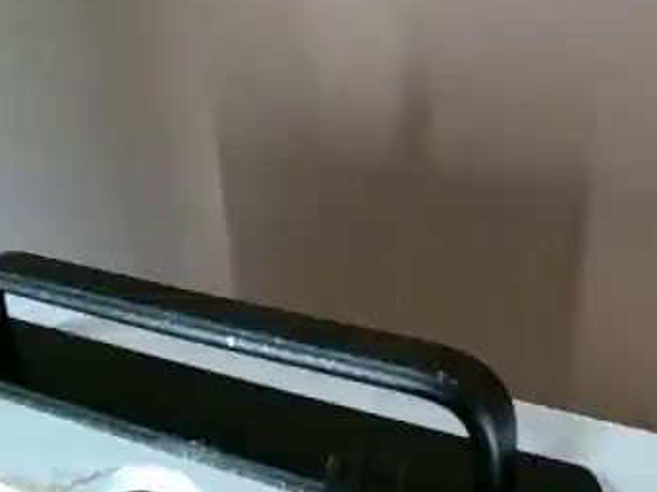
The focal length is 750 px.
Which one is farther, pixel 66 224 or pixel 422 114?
pixel 66 224

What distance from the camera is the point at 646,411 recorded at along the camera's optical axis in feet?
1.015

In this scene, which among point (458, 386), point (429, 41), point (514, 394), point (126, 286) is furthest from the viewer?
point (514, 394)

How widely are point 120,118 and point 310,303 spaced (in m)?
0.134

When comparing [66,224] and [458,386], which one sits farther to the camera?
[66,224]

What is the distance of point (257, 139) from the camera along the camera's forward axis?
35.2 centimetres

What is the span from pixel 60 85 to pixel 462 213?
0.732 ft

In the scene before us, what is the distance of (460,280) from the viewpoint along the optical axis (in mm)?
329

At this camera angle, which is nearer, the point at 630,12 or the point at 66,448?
the point at 66,448

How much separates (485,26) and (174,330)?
174mm

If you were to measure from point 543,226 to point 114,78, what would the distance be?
0.728 ft

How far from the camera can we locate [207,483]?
0.555ft

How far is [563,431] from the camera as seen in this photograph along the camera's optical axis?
7.07 inches

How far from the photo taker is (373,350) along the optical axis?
0.152 meters

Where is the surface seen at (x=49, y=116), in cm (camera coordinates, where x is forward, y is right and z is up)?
(41.4, -14.7, 6.9)

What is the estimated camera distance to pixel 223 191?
37.5 centimetres

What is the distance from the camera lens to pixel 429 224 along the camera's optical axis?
0.325 metres

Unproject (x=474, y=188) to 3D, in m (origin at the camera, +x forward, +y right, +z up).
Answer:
(0.308, 0.061, 0.024)

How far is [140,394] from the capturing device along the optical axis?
191mm

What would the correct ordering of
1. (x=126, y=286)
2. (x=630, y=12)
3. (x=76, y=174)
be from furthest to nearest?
(x=76, y=174) > (x=630, y=12) > (x=126, y=286)

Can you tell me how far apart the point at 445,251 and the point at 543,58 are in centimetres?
9.6

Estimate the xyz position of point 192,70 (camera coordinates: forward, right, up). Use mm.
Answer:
(355, -62, 82)

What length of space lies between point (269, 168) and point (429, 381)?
225 millimetres
